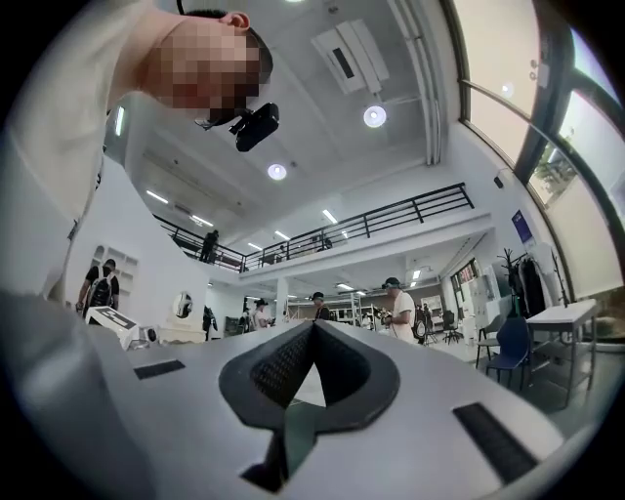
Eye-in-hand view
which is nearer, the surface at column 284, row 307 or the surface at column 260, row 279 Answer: The surface at column 284, row 307.
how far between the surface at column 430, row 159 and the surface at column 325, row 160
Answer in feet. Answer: 10.7 feet.
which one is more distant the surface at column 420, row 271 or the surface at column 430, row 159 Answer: The surface at column 420, row 271.
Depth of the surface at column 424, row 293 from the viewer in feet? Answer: 20.7 feet.
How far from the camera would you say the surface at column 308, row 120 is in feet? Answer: 11.3 feet.
